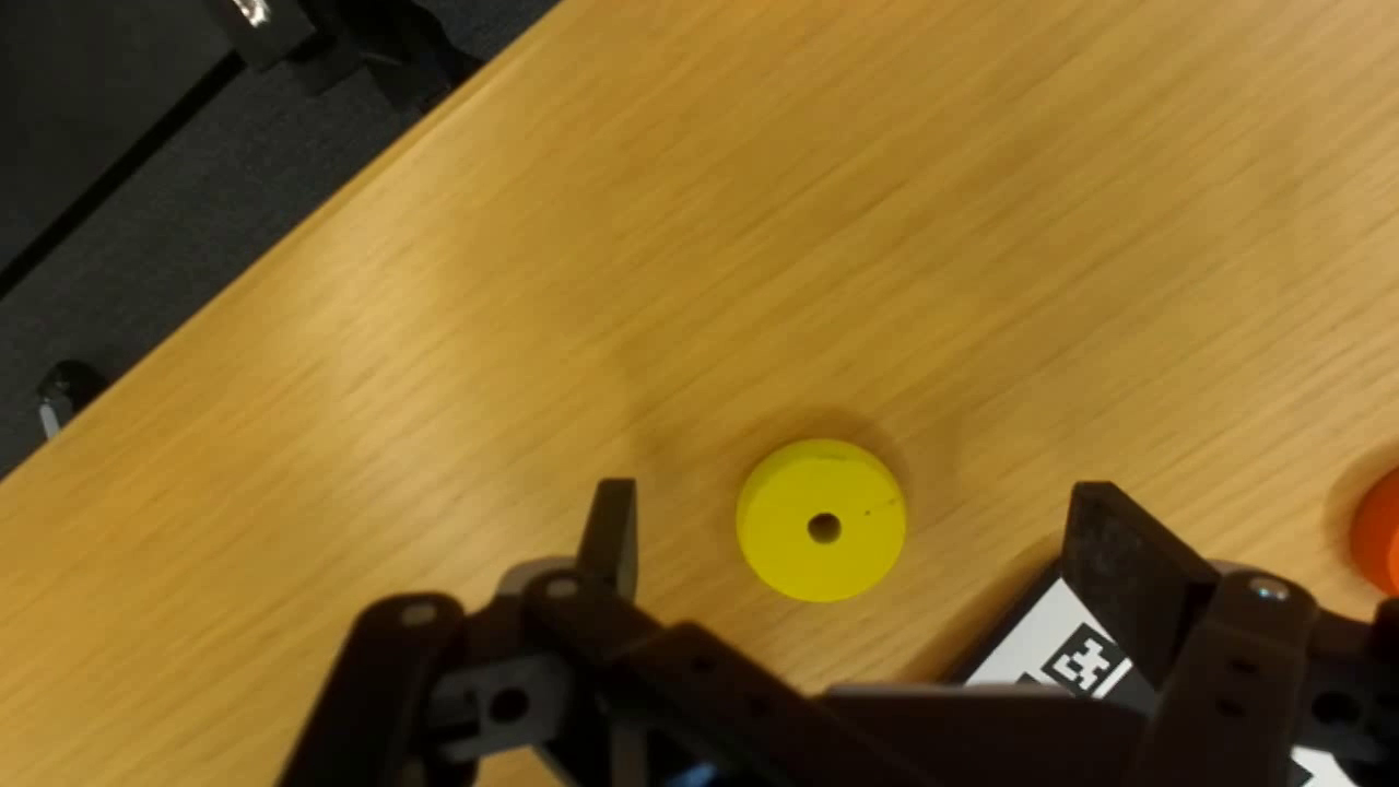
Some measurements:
Question: To pick up the yellow disc, how wide is it across (cm)?
Answer: 3.7

Question: What distance separates the yellow disc from the camera (cm)?
Answer: 17.4

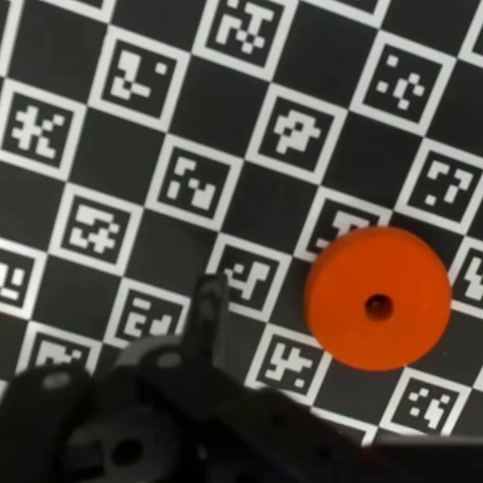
Question: To pick up the orange disc, how wide is it across (cm)?
Answer: 3.7

Question: What distance separates the orange disc from the camera (cm)?
Answer: 15.9

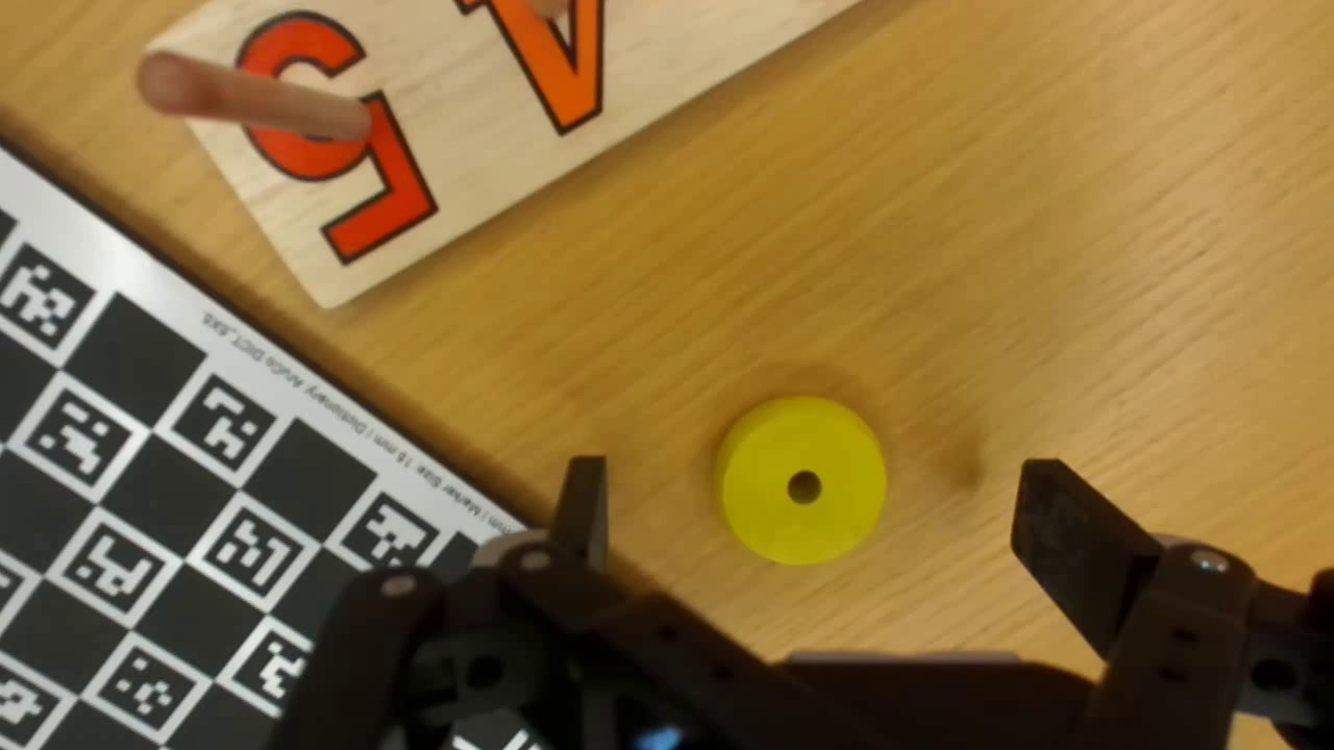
Question: What distance separates the peg from the camera (cm)?
Answer: 9.6

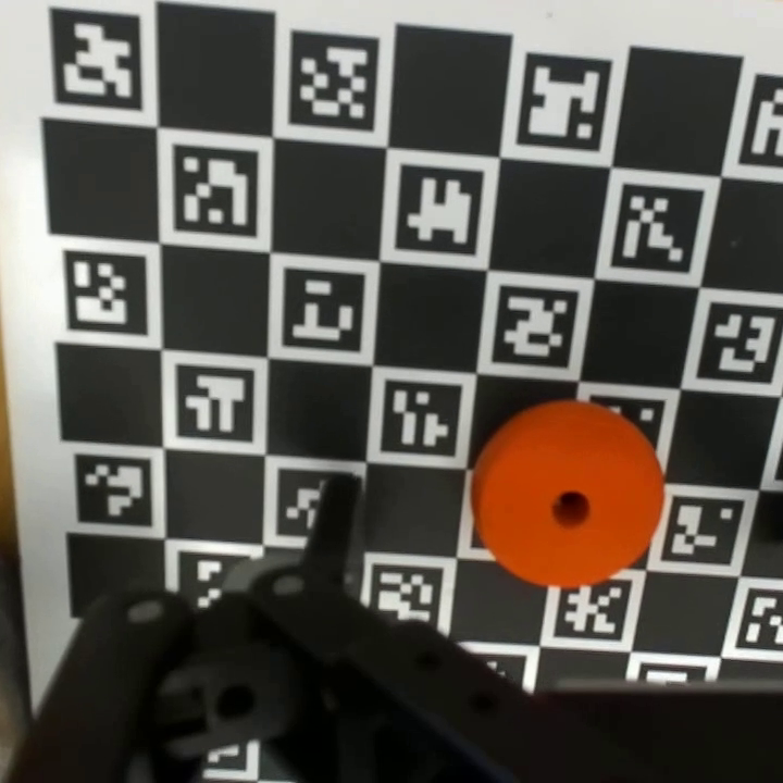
Question: What distance separates the checkered board from the camera (cm)?
Answer: 14.9

